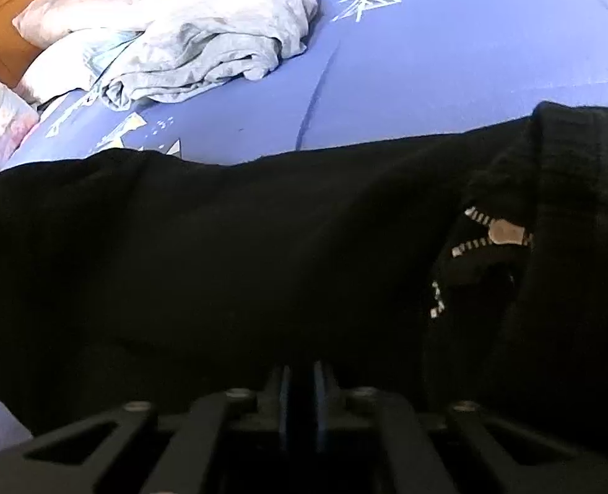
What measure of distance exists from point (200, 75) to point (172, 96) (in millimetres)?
54

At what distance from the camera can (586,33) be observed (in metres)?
0.292

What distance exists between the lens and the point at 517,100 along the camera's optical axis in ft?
0.892

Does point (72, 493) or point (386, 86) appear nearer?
point (72, 493)

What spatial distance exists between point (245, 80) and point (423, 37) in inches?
8.45

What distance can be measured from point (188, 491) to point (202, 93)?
550mm

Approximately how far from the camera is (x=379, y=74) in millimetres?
378

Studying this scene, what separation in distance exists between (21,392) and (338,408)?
0.597 ft

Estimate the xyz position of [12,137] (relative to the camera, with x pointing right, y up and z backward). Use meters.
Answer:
(-0.592, 0.227, -0.784)

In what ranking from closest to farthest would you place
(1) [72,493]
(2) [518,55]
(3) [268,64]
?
1. (1) [72,493]
2. (2) [518,55]
3. (3) [268,64]

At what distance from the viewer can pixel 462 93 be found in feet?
1.001

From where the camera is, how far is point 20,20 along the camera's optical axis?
1042mm

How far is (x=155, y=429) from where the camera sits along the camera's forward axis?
83 millimetres

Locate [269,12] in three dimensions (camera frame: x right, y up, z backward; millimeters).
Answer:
(-39, 268, -478)

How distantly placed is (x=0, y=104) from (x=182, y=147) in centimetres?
58.9

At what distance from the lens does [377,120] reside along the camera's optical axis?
32.7 cm

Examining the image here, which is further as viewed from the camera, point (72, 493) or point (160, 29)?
point (160, 29)

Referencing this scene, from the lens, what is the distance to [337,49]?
18.10 inches

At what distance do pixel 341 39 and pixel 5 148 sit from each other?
70.1 cm

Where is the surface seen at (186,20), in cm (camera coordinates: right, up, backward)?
(-14.9, 28.8, -52.2)

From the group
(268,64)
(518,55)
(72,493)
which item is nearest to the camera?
(72,493)

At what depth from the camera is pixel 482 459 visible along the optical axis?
6.6 cm
